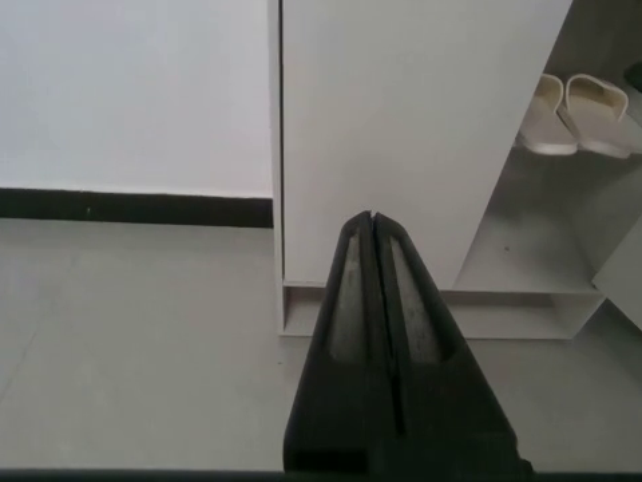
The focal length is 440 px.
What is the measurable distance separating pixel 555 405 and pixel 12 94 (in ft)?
2.482

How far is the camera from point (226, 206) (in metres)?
0.655

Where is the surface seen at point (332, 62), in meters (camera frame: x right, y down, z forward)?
(0.008, -0.122, 0.300)

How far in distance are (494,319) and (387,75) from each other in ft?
1.290

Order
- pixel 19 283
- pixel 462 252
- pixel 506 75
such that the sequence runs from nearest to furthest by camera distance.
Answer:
pixel 506 75 → pixel 462 252 → pixel 19 283

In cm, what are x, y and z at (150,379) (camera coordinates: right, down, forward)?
(-19.5, 15.8, 50.3)

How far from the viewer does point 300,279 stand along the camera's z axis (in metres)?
0.457

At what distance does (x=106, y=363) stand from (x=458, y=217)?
0.427 metres

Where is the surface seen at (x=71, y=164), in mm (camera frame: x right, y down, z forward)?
(-342, -106, 610)

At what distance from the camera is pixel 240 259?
0.634 meters

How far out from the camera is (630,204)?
0.462 metres

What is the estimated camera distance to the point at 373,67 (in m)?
0.303

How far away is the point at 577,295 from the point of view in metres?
0.552

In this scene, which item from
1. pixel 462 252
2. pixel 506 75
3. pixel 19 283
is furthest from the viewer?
pixel 19 283

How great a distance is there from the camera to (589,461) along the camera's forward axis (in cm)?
46.3

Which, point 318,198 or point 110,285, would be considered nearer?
point 318,198

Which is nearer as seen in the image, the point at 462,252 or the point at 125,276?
the point at 462,252

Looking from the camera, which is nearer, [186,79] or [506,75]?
[506,75]

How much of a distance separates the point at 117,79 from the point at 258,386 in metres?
0.400

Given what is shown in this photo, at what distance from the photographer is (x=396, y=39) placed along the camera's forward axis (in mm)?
290

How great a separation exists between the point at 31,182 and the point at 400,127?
1.816 ft

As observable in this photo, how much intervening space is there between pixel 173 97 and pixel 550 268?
0.507 meters

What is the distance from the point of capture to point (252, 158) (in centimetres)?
60.5
